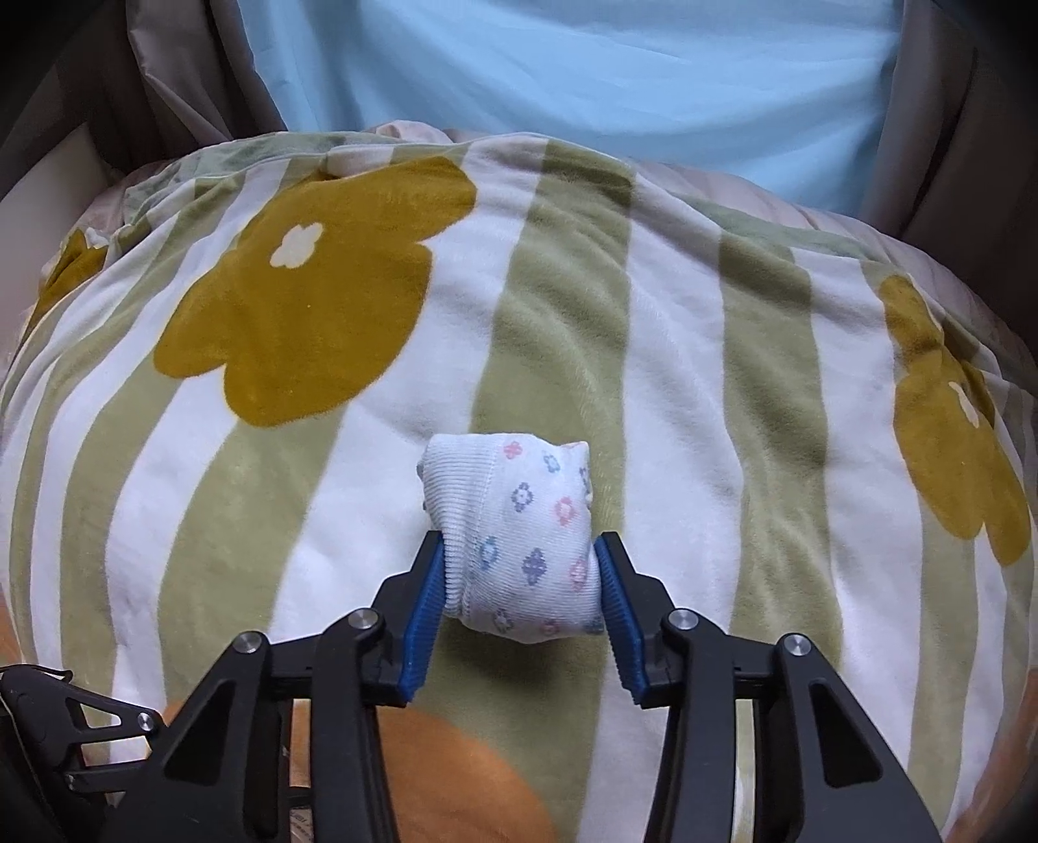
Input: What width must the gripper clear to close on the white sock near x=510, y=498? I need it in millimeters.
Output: Approximately 43 mm.
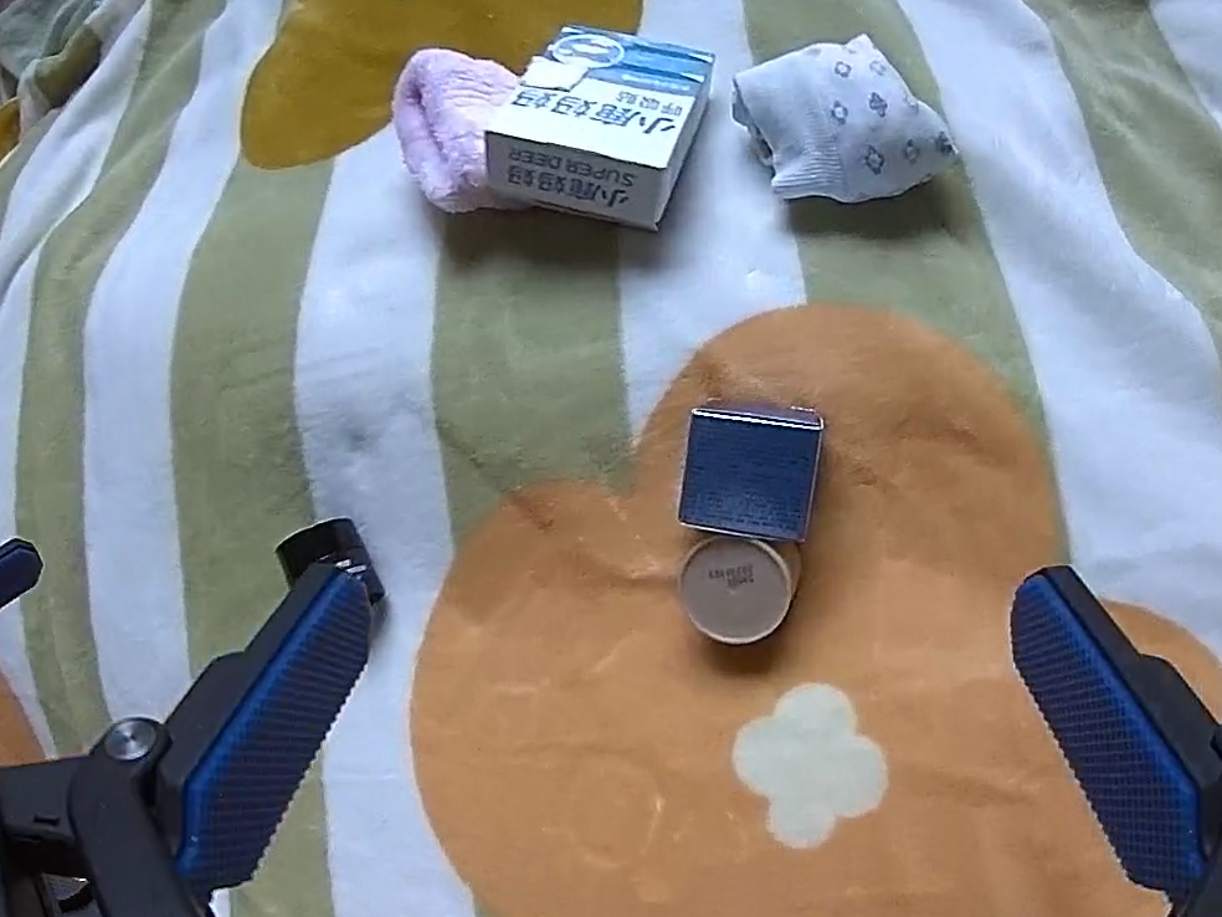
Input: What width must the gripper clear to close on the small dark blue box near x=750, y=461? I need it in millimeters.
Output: Approximately 37 mm.
